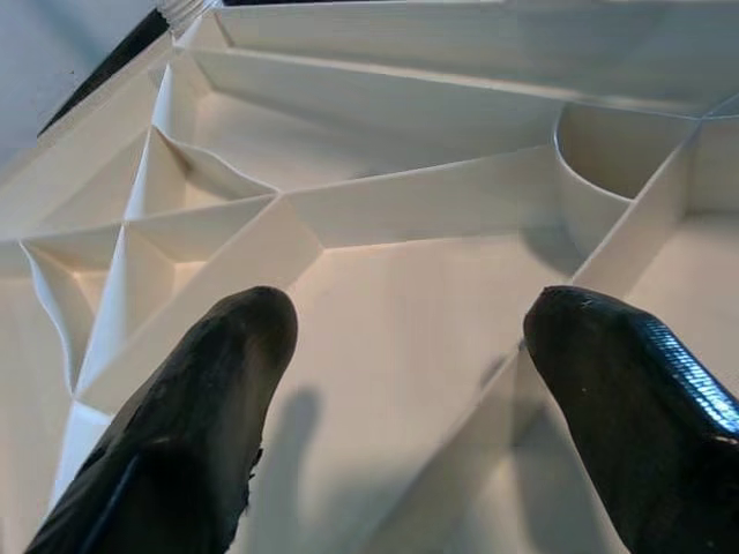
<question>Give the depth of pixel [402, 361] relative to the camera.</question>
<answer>I'd estimate 143mm.</answer>
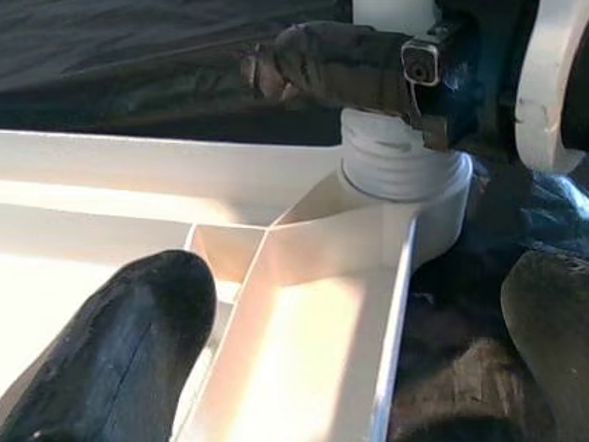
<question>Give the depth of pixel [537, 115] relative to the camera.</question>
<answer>I'd estimate 151mm.</answer>
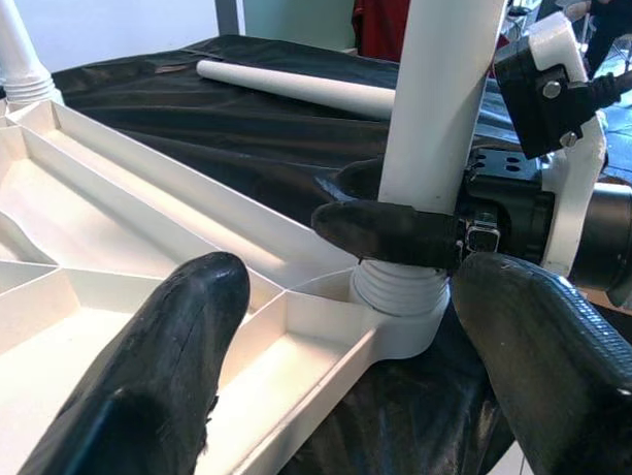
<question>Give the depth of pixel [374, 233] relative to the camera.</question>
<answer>I'd estimate 179mm.</answer>
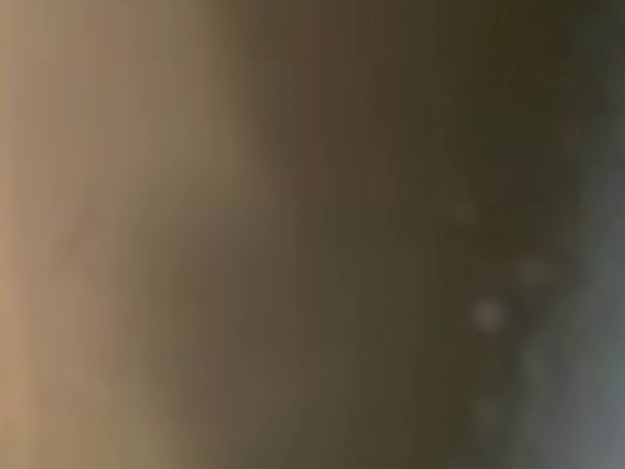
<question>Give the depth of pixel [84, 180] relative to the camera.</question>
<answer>I'd estimate 50mm.</answer>
